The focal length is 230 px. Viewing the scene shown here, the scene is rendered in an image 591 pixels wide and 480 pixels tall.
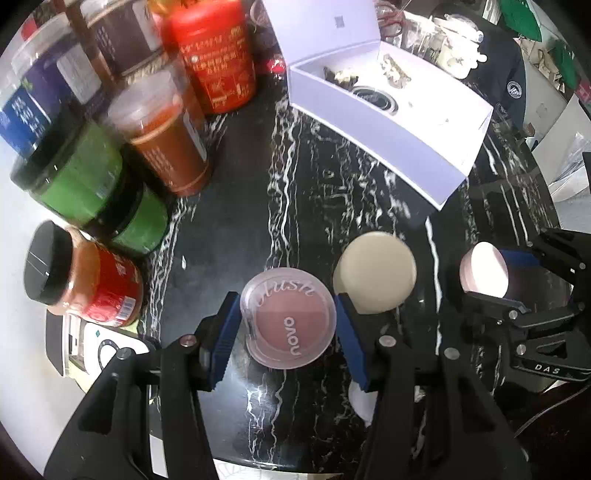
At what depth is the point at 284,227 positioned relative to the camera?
0.662ft

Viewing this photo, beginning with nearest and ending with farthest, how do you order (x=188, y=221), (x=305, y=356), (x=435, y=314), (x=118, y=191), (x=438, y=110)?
(x=305, y=356) → (x=118, y=191) → (x=435, y=314) → (x=188, y=221) → (x=438, y=110)

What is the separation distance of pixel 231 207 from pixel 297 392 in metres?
0.18

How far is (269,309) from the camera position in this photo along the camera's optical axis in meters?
0.12

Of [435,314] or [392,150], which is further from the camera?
[392,150]

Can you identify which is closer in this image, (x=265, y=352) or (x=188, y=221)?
(x=265, y=352)

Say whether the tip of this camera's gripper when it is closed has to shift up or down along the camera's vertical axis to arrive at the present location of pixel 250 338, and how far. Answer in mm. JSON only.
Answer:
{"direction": "down", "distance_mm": 19}

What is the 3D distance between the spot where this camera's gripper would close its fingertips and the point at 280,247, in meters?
0.07

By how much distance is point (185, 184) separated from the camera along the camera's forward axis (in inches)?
8.02

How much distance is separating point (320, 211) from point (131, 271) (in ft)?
0.60

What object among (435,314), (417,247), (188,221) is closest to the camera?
(435,314)

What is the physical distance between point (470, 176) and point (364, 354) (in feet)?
0.92

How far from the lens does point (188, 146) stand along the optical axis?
6.90 inches

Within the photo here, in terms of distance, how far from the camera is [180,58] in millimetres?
166

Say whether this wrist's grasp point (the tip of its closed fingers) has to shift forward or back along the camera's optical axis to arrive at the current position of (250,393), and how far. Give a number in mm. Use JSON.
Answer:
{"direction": "forward", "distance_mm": 19}

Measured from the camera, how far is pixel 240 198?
0.22 metres

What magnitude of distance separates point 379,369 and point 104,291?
18.3cm

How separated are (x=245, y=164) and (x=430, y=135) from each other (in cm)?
24.3

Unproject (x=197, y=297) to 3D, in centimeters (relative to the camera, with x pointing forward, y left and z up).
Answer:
(18.2, 7.9, -5.3)

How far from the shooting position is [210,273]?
0.623 ft

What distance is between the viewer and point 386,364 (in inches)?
2.46

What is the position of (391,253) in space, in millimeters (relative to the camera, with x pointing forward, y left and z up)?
(138, -68, -11)

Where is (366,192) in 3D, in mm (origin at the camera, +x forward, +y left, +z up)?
(211, -76, 43)

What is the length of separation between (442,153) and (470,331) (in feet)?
0.56

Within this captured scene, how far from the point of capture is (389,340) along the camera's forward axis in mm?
71

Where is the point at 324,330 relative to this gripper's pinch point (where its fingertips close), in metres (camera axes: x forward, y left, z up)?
(-0.020, -0.019, -0.014)

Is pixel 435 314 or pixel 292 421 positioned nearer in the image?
pixel 292 421
